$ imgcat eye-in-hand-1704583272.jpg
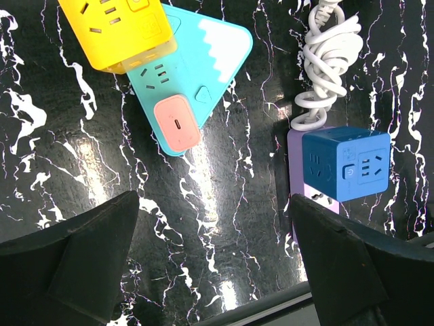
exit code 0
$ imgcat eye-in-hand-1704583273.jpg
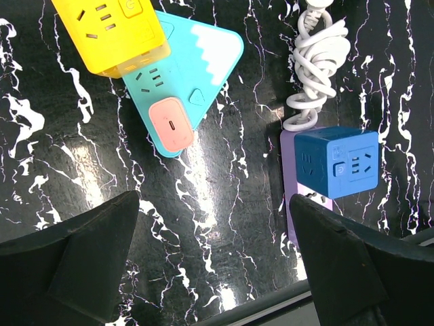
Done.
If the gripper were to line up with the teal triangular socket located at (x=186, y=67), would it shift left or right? Left
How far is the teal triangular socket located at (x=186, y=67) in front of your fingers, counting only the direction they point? About 14 cm
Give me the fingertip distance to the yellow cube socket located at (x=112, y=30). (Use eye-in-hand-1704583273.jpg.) About 13 cm
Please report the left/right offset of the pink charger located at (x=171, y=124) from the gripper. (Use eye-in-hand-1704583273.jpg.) Left 4 cm
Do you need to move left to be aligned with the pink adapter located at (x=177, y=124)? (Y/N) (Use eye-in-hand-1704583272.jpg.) Y
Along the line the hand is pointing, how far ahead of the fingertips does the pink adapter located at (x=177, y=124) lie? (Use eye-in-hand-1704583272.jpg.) About 8 cm
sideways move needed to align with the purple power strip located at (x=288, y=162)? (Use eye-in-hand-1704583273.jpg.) Right 9 cm
